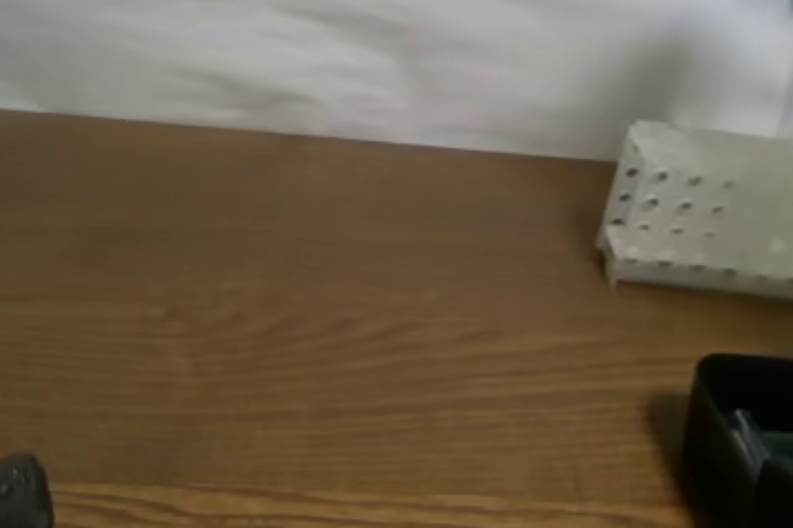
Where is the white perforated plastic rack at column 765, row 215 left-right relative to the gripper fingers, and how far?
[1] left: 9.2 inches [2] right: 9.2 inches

[2]

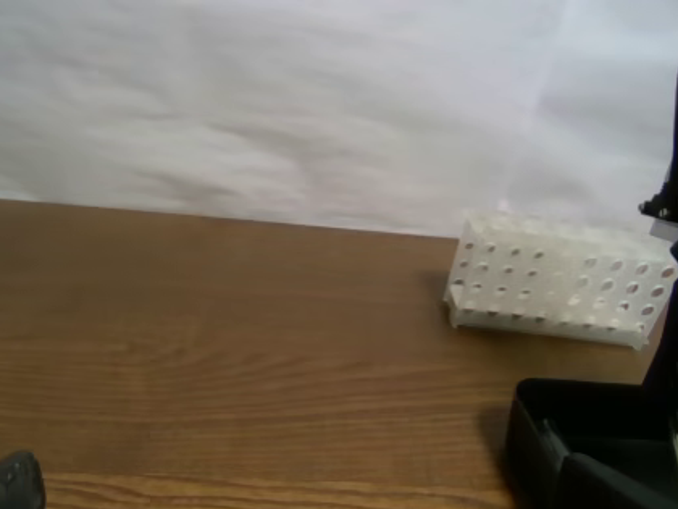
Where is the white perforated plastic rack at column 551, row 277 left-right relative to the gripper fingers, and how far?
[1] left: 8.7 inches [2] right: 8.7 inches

[2]

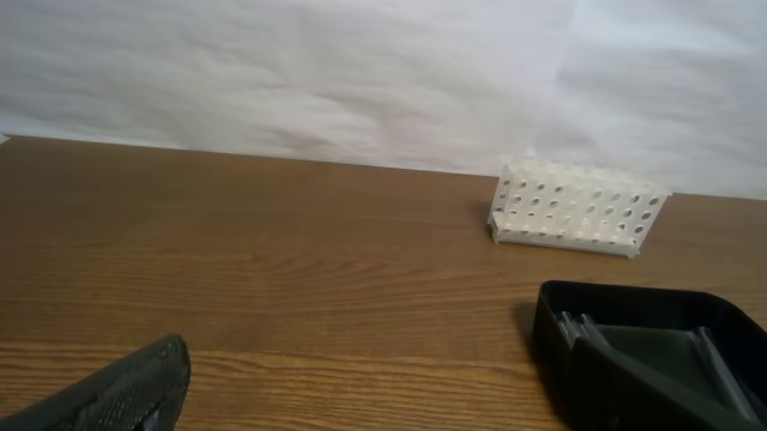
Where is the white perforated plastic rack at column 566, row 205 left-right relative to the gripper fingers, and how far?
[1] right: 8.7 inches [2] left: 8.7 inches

[1]

